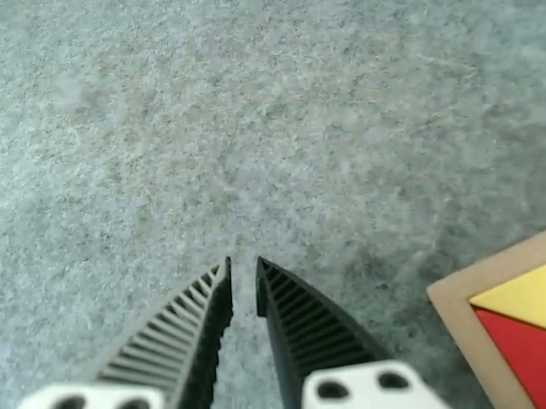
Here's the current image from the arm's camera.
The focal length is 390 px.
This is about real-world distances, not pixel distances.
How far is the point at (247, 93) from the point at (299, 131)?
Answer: 3.3 centimetres
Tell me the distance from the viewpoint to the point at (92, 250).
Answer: 18.1 centimetres
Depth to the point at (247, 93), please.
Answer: 18.5 centimetres
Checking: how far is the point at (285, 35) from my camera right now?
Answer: 18.8 centimetres
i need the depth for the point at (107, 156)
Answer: 19.3 centimetres
